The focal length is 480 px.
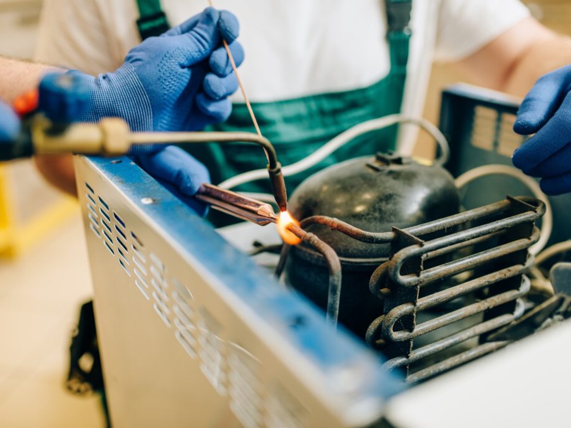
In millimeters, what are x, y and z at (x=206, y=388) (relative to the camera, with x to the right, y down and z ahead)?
(-72, 160, 436)

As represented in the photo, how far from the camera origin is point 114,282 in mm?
595

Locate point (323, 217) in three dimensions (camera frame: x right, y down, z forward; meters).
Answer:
(0.04, 0.00, 0.56)

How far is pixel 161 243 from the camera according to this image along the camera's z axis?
43 cm

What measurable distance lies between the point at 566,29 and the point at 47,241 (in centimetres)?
259

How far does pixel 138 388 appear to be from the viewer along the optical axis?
61 cm

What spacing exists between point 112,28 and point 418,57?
2.43ft

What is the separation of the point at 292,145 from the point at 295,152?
0.02 metres

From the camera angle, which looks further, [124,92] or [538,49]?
[538,49]

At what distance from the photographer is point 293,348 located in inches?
11.5

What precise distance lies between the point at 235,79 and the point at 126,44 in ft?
1.27

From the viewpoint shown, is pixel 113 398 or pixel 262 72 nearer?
pixel 113 398

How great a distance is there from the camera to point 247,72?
1.05 m

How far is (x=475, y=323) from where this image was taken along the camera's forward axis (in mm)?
658

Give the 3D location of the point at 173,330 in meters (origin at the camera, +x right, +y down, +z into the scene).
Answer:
(-0.11, 0.11, 0.47)

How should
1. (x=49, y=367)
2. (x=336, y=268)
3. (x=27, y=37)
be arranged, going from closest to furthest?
(x=336, y=268) < (x=49, y=367) < (x=27, y=37)

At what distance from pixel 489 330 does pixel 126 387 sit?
1.57ft

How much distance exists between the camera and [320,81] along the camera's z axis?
111 cm

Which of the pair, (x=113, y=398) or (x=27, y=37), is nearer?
(x=113, y=398)

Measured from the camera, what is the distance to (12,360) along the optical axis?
1587 mm

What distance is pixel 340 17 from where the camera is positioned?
1.08 metres

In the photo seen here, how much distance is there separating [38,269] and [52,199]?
56 cm

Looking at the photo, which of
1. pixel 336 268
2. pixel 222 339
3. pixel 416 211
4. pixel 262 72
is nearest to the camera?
pixel 222 339
